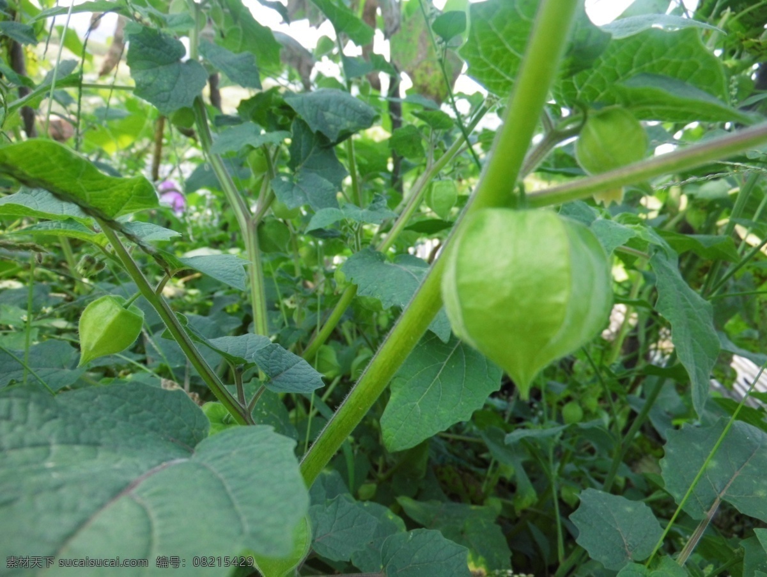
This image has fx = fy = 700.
Operator: Report the depth value at the small unripe husk fruit seen at (x=526, y=288). Report lengths in m.
Robot: ~0.115 meters
Operator: Which one's further back, the spot at pixel (x=479, y=68) or the spot at pixel (x=542, y=232)?
Robot: the spot at pixel (x=479, y=68)
Operator: Depth to the spot at pixel (x=16, y=451), please. Report lengths in m.
Robot: ~0.112 meters
Operator: Checking: how far is the spot at pixel (x=76, y=174) from my camera right now, in m?
Robot: ~0.131 meters
